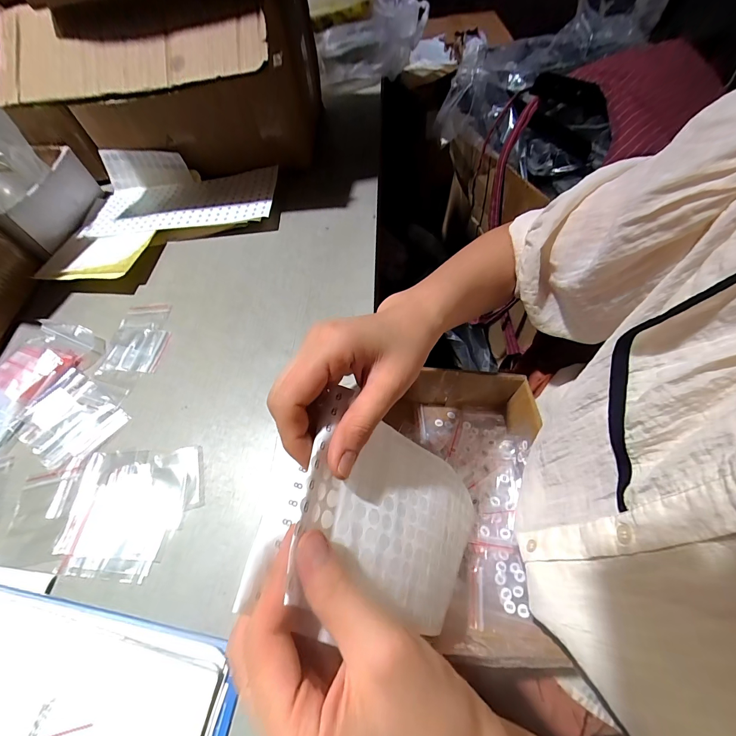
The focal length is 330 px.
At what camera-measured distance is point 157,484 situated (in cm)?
26.6

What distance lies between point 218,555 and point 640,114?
68.7 cm

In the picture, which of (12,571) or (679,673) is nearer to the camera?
(679,673)

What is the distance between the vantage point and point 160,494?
0.858ft

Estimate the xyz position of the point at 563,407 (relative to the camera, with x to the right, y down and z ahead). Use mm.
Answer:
(158, 32, 268)

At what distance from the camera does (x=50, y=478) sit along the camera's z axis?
27.6 cm

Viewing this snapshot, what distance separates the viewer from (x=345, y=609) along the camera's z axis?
15.4 cm

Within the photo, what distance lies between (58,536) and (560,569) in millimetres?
394

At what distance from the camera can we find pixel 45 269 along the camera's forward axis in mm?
404

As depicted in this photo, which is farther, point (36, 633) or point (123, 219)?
point (123, 219)

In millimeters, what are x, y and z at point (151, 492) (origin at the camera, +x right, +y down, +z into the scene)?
(-171, 98, 263)

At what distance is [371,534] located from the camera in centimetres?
21.5

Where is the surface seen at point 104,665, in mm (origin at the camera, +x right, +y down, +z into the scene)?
(-163, 184, 205)

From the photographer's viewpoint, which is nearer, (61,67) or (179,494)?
(179,494)

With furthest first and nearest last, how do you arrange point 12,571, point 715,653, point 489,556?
1. point 489,556
2. point 12,571
3. point 715,653

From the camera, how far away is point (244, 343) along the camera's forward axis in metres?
0.342

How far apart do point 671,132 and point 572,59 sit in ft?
0.885

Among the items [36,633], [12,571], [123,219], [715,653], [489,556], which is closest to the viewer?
[715,653]

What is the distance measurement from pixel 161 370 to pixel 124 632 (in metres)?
0.209

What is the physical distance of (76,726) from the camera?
0.193 meters

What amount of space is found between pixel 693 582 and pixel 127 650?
0.332 m

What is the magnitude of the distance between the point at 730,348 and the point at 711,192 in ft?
0.267

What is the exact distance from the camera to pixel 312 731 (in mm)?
129
